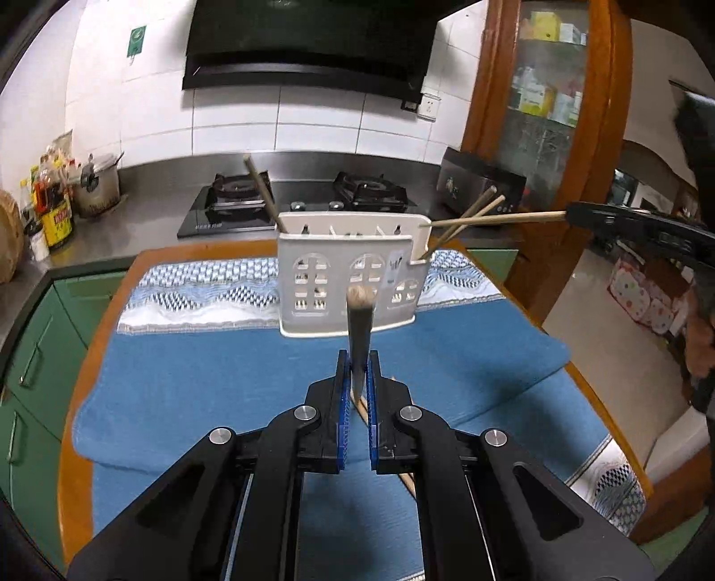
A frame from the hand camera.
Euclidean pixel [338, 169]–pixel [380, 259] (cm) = 85.7
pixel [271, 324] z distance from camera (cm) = 35.2
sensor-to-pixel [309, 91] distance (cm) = 81.4
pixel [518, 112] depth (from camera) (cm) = 84.5
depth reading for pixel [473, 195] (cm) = 82.6
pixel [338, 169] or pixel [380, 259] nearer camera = pixel [380, 259]
